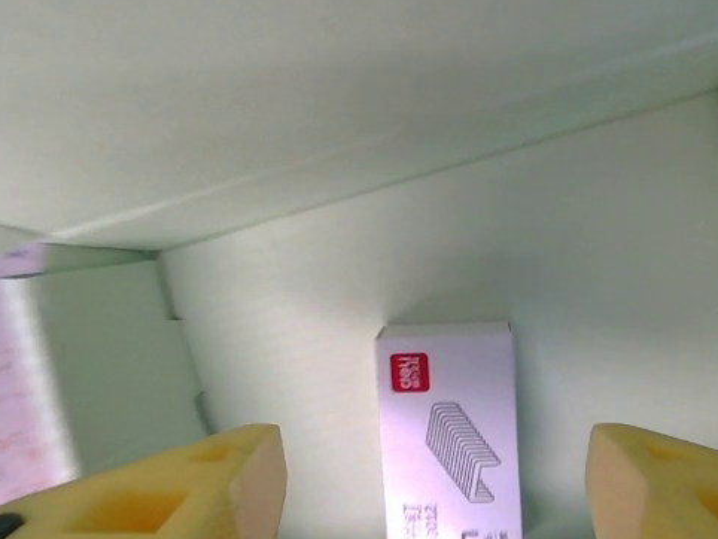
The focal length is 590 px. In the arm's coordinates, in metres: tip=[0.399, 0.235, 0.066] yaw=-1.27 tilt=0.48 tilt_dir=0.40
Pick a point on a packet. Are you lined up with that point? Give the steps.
Packet: at (449, 447)
Where the gripper would land: (443, 399)
Gap right in the image: about 0.001 m
Gap up in the image: about -0.011 m
Image right, in the arm's axes = (cos(yaw), sin(yaw)) = (cos(-1.27), sin(-1.27)) = (0.296, -0.955)
Image up, in the arm's axes = (-sin(yaw), cos(yaw)) = (0.955, 0.296)
Move = gap right * image right + gap up * image up = 0.001 * (0.296, -0.955) + (-0.011) * (0.955, 0.296) = (-0.010, -0.004) m
Goal = tip + move = (0.399, 0.235) + (-0.010, -0.004) = (0.389, 0.231) m
Length of the move = sqrt((-0.010)^2 + (-0.004)^2) = 0.011 m
Lined up (within 0.02 m)? 0.011 < 0.02, so yes
